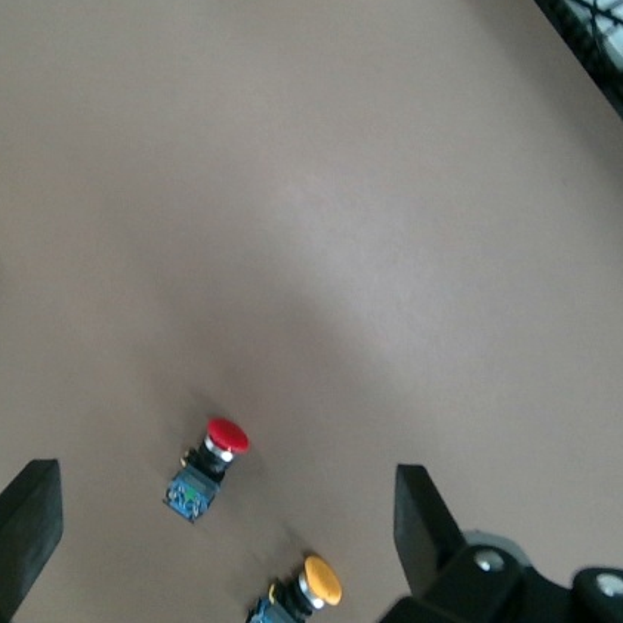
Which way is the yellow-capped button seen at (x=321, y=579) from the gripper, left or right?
Right.
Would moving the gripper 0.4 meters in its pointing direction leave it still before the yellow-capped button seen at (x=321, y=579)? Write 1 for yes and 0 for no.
0
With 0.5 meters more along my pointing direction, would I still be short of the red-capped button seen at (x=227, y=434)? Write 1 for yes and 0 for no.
0
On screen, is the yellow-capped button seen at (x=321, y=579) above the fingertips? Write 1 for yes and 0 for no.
0.
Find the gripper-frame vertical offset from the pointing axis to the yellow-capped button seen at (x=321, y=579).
0.219 meters down.
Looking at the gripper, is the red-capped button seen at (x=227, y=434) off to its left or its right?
Left.
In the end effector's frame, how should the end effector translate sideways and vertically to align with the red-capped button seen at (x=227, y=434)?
0.023 meters left, 0.109 meters down.
